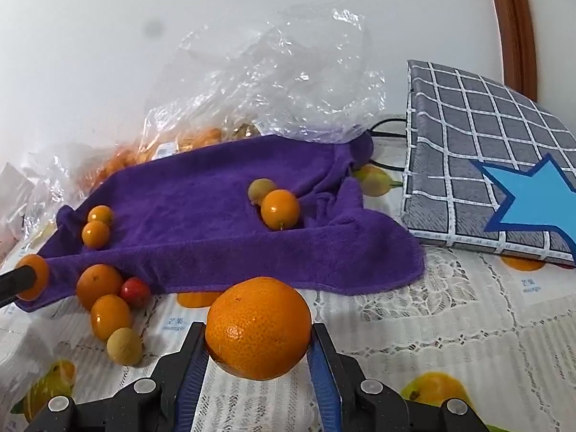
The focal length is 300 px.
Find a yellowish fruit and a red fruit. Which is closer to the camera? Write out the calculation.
Yellowish fruit: at (124, 346), depth ≈ 16.7 cm
Red fruit: at (135, 290), depth ≈ 20.6 cm
Compare the depths: 16.7 < 20.6
Closer to the camera: yellowish fruit
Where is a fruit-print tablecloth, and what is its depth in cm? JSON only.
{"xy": [491, 337], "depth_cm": 12.3}
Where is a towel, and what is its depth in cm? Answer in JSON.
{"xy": [205, 208], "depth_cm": 30.2}
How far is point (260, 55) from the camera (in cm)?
34.5
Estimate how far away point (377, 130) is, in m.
0.344
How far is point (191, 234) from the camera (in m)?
0.269
